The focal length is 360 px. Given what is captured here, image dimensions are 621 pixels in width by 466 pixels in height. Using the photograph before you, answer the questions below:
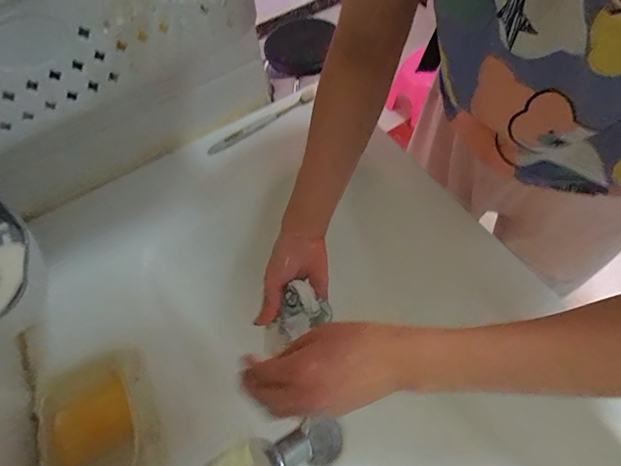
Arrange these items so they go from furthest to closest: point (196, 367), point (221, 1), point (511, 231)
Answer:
point (511, 231)
point (196, 367)
point (221, 1)

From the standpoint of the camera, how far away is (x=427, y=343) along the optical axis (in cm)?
26.6

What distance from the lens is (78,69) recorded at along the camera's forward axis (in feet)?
0.82

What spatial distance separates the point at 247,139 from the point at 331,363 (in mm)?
351

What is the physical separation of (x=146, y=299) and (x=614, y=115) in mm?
476

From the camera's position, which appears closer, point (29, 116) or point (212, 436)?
point (29, 116)

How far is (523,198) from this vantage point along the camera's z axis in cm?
47.2

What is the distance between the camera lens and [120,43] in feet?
0.83

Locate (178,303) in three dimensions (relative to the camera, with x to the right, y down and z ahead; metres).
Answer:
(-0.171, 0.091, 0.460)

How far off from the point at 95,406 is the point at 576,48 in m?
0.48

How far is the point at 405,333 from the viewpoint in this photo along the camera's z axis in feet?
0.90

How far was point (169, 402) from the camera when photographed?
1.412 feet

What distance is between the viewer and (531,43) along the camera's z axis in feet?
0.75

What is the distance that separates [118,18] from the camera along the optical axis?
0.787 feet

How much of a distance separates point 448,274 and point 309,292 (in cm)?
38.6

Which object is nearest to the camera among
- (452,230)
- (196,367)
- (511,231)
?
(196,367)

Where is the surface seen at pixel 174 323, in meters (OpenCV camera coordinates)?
(-0.174, 0.116, 0.455)

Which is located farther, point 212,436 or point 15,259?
point 212,436

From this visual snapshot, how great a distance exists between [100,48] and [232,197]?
252mm

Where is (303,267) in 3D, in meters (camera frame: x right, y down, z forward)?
(-0.008, 0.040, 0.411)

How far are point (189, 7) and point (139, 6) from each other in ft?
0.11

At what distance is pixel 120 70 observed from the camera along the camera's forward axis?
0.874 ft

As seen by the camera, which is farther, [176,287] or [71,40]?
[176,287]
